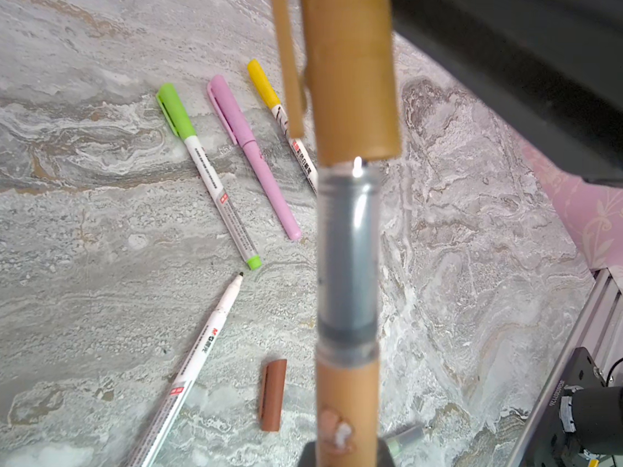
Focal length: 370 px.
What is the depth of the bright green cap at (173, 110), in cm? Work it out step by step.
True size ~ 3.9 cm
Edges: (162, 86), (186, 137)
Size in the image = sqrt((186 - 162)**2 + (137 - 86)**2) = 56 px
Depth = focal length * true size / size in the image = 370 * 3.9 / 56 = 25.8 cm
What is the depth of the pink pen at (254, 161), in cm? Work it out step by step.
True size ~ 13.6 cm
Edges: (212, 79), (295, 240)
Size in the image = sqrt((295 - 212)**2 + (240 - 79)**2) = 181 px
Depth = focal length * true size / size in the image = 370 * 13.6 / 181 = 27.8 cm
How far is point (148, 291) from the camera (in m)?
0.23
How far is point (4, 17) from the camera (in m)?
0.23
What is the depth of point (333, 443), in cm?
6.7
